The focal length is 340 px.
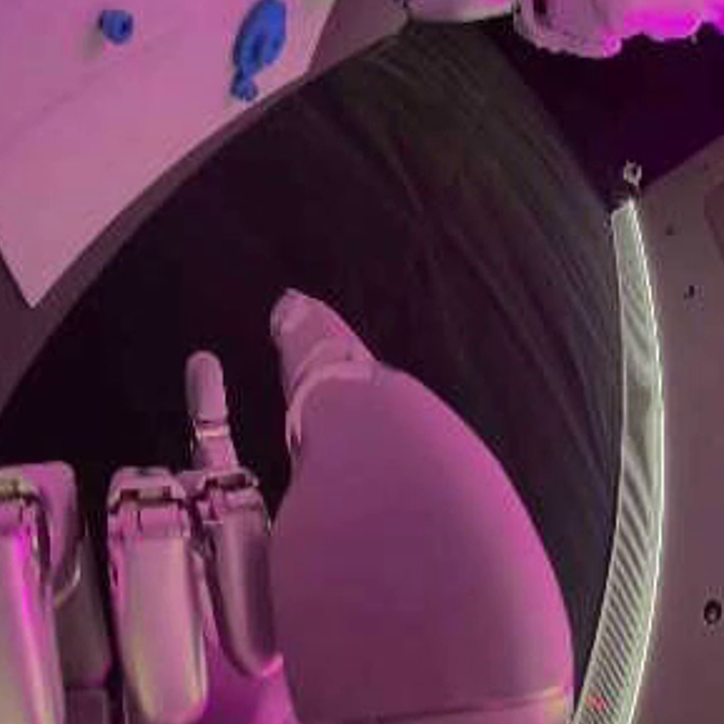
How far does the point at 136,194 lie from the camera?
225 mm

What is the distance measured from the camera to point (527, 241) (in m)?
1.206

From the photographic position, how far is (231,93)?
10.60 inches

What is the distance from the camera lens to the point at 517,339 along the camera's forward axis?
3.321 feet

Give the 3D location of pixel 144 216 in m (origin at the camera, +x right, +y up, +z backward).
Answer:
(-0.203, 0.123, -0.274)

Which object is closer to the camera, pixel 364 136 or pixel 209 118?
pixel 209 118

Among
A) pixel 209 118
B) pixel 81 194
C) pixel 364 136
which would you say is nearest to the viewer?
pixel 81 194

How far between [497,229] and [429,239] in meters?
0.352

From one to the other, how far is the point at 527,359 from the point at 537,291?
255mm

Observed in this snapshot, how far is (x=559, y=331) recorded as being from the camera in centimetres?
115.3

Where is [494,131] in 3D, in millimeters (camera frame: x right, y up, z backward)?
(624, 846, -1399)

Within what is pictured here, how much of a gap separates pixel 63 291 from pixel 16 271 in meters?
0.076

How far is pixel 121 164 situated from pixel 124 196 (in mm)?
31

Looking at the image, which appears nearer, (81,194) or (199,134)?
(81,194)

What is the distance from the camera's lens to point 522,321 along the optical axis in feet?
3.437

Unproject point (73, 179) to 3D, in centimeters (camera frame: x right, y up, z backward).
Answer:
(-16.4, 9.9, -14.5)

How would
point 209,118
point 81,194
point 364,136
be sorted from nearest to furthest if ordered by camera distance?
point 81,194 → point 209,118 → point 364,136

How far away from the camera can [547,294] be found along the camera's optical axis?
117.4cm

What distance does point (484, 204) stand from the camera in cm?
114.4

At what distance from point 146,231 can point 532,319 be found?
3.663ft

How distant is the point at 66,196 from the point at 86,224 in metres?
0.038

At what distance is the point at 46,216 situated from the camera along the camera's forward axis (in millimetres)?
136
